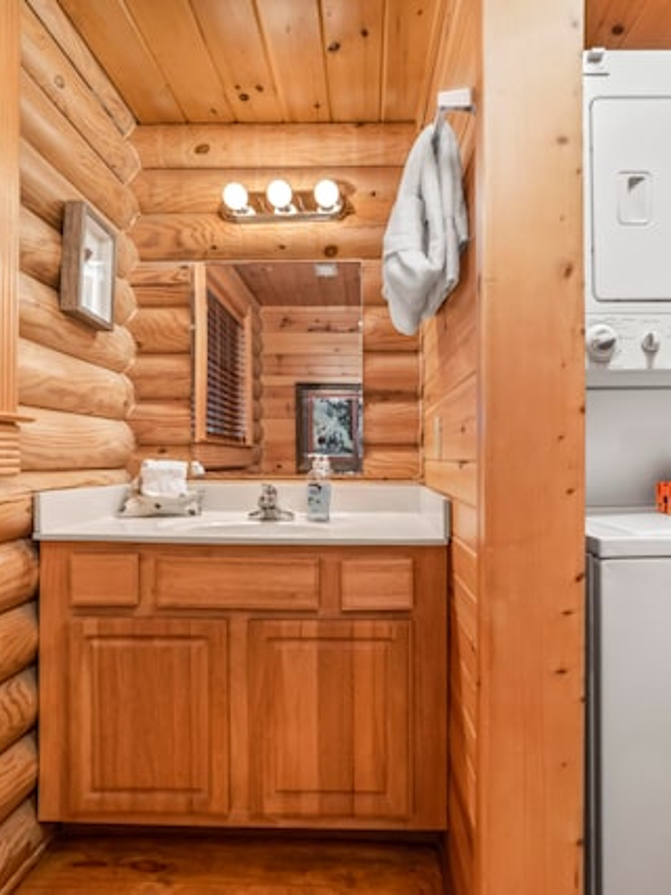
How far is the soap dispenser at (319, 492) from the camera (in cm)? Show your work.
Edge pixels: (319, 453), (318, 522)
Physical size ≈ 24.7 cm
Apparent size = √((319 - 318)² + (522 - 453)²) = 69 px
Focal length ≈ 580 px
Depth = focal length × physical size / apparent size = 580 × 24.7 / 69 = 207.6 cm
